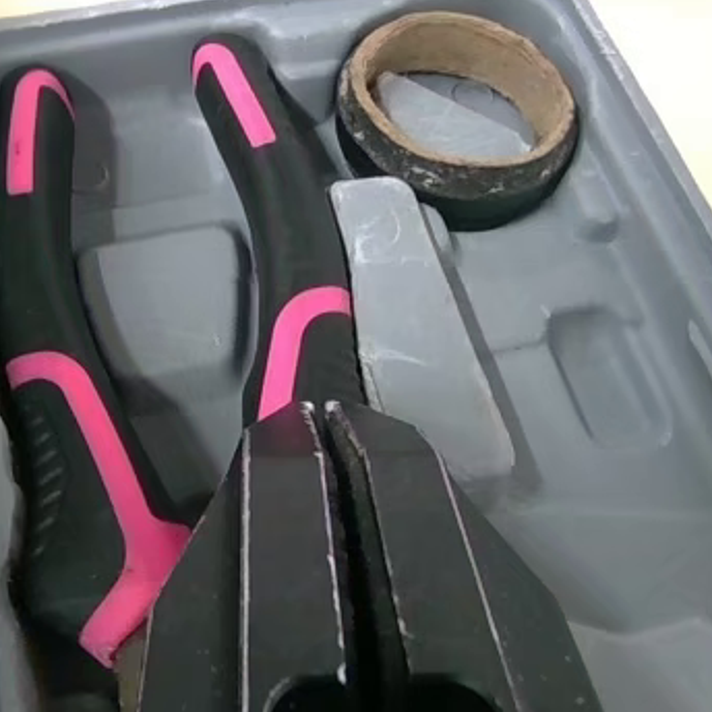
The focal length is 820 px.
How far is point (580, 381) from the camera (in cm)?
12.8
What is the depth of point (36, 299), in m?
0.121
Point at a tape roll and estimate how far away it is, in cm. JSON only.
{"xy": [479, 195], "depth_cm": 13.4}
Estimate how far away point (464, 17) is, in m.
0.146
